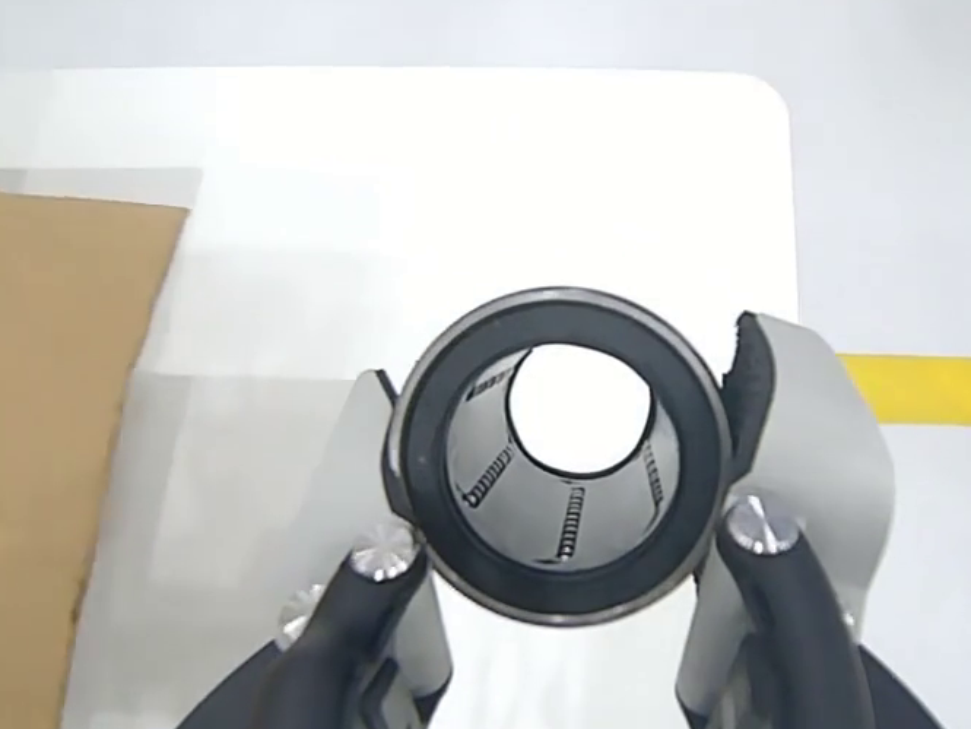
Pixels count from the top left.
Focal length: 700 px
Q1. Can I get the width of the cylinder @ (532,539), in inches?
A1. 1.9

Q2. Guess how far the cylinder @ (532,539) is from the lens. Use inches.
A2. 4.2

